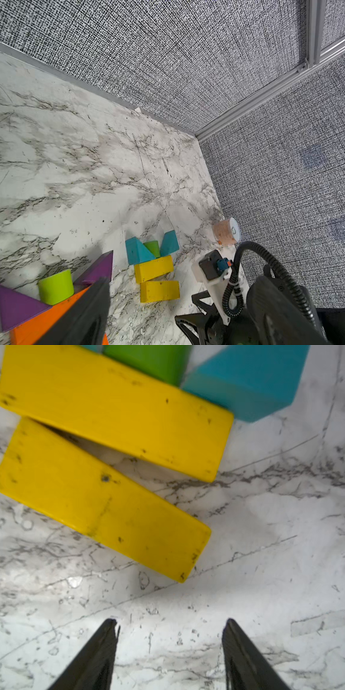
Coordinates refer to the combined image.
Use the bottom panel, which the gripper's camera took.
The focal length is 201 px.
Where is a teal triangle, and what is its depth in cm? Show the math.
Location: (248, 379)
Opposite edges: (183, 383), (299, 383)
Span in the image = 299 − 183 = 116 px
Actual span ≈ 4.4 cm
Depth = focal length × actual span / span in the image = 201 × 4.4 / 116 = 7.6 cm
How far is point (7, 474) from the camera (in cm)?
7.8
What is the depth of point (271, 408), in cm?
8.4
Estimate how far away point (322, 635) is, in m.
0.142
